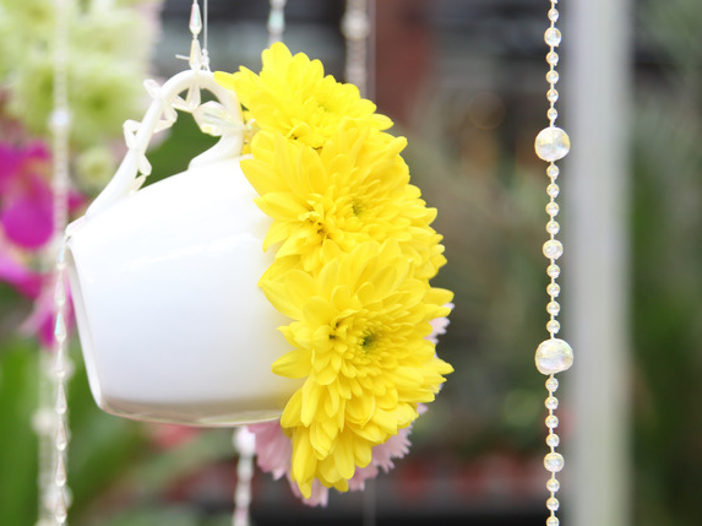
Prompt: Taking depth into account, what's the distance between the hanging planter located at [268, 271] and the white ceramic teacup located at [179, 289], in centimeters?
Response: Approximately 2.7 cm.

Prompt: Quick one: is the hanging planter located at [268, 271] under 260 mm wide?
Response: yes

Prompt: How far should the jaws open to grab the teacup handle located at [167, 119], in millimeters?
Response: Probably around 27 mm.

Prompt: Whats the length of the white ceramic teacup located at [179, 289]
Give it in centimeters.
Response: 9.8 cm.

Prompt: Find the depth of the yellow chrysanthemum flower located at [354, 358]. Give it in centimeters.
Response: Its depth is about 39.0 cm.

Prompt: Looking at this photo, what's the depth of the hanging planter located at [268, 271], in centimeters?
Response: Roughly 39.6 cm from the viewpoint.

